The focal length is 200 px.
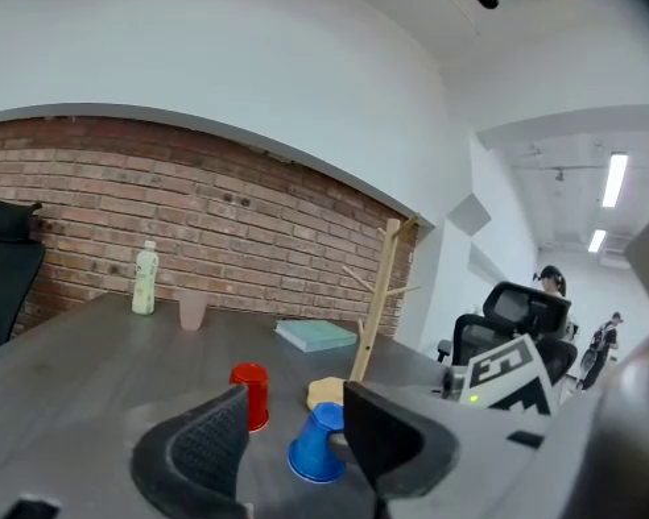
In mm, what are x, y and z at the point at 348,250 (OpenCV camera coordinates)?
(125, -44, 1023)

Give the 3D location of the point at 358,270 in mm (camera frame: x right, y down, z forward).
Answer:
(179, 58, 1059)

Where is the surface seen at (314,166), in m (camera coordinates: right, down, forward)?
(-0.035, -0.405, 0.836)

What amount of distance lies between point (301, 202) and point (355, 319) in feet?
2.216

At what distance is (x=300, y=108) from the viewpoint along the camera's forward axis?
2.354 ft

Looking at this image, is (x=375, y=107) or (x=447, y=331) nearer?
(x=375, y=107)

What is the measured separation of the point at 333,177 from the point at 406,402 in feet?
3.092

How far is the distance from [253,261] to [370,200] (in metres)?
0.696

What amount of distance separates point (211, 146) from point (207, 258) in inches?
18.01

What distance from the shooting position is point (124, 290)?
0.516m

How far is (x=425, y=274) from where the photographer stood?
3.861 ft

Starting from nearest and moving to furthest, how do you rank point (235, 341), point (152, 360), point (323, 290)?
point (152, 360) < point (235, 341) < point (323, 290)

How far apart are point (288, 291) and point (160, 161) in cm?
75.8

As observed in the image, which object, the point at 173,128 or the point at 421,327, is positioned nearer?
the point at 173,128

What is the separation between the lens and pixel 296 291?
2.895ft

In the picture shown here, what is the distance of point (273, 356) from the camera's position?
0.443 metres

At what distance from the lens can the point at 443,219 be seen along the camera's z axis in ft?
3.789

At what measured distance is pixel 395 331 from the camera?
123.9cm

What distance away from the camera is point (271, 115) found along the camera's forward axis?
661 millimetres

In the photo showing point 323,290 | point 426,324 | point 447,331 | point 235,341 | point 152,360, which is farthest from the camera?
point 447,331

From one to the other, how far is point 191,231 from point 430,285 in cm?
125.6

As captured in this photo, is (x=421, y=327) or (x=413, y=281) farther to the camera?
(x=413, y=281)

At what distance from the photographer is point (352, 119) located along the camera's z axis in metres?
0.848
